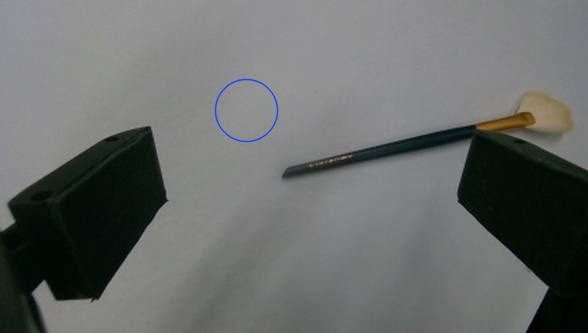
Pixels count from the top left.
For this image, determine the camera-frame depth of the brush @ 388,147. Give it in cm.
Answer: 16.6 cm.
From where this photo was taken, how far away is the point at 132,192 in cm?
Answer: 7.6 cm.
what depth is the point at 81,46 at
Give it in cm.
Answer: 17.5 cm.
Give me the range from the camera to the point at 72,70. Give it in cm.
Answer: 17.1 cm.
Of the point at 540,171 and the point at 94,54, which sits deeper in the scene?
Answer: The point at 94,54.
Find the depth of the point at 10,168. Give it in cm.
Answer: 15.7 cm.
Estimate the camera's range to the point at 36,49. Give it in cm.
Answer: 17.3 cm.
